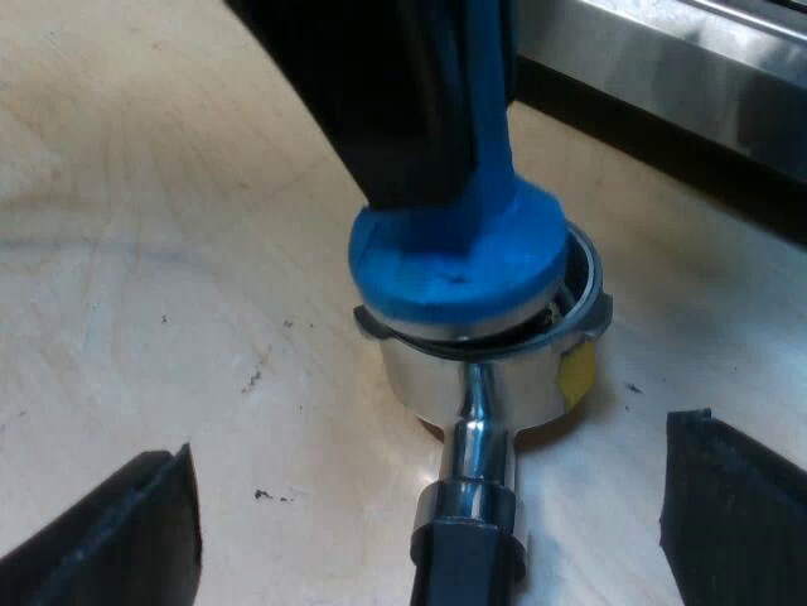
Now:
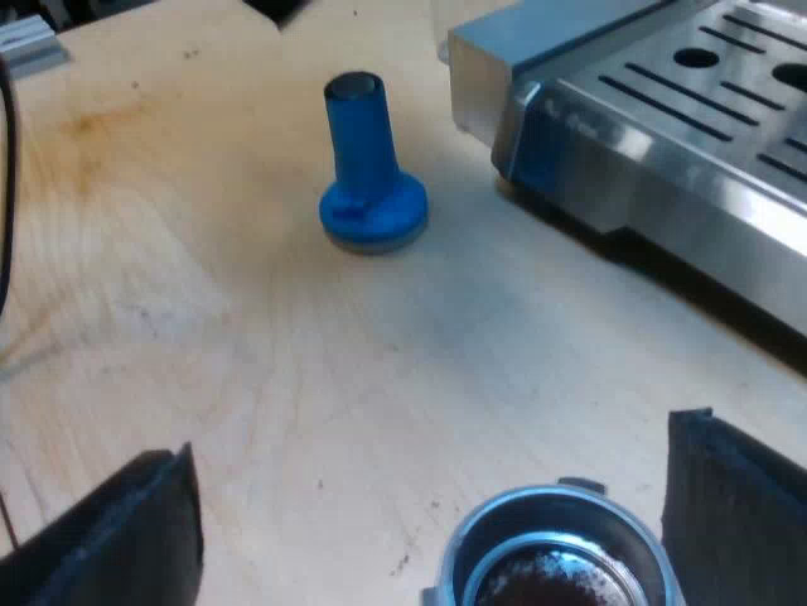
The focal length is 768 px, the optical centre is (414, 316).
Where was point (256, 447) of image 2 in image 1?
[93, 293]
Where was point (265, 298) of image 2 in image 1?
[99, 152]
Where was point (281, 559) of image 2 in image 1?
[123, 393]
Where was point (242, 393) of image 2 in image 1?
[76, 243]
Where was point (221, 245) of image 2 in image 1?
[49, 106]
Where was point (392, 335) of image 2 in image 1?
[240, 174]
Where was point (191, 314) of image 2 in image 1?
[17, 175]
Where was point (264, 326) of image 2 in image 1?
[98, 178]
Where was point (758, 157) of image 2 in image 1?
out of view
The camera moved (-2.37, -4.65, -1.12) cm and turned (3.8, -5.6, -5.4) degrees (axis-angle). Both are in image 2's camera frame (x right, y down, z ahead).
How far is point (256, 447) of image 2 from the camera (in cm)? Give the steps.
In image 1: (93, 293)
Lens distortion: small
Corrected for the turn = (93, 293) rotated by (-3.8, 5.6, 5.4) degrees = (179, 318)
Disparity in y = 318 - 447 = -129 px
Pixels from centre = 318 - 316 = 2 px
Depth = (focal length × move down - pixels from centre × move ahead) / disparity = (768 × (-4.65) - 2 × (-1.12)) / (-129) = (-3571.2 - (-2.24)) / (-129) = -3568.96 / (-129) = 27.7 cm
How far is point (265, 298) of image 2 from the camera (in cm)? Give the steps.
In image 1: (99, 152)
Lens distortion: small
Corrected for the turn = (99, 152) rotated by (-3.8, 5.6, 5.4) degrees = (200, 185)
Disparity in y = 185 - 298 = -113 px
Pixels from centre = 185 - 316 = -131 px
Depth = (focal length × move down - pixels from centre × move ahead) / disparity = (768 × (-4.65) - (-131) × (-1.12)) / (-113) = (-3571.2 - 146.72) / (-113) = -3717.92 / (-113) = 32.9 cm
